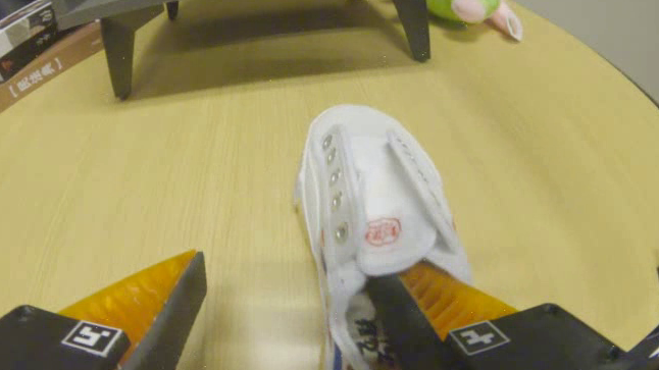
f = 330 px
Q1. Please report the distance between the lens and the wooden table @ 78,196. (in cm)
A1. ~22.7 centimeters

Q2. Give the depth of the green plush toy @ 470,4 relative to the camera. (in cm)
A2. ~33.7 centimeters

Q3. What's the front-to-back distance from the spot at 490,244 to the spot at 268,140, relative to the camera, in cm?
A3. ~6.8 centimeters

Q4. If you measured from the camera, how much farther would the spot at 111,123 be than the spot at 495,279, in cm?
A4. ~10.3 centimeters

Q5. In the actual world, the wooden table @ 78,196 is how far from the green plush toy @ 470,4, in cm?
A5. ~49.4 centimeters

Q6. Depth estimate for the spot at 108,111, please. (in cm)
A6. ~30.4 centimeters

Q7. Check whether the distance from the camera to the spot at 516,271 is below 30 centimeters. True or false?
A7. true

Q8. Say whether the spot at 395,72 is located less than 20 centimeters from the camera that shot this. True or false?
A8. false

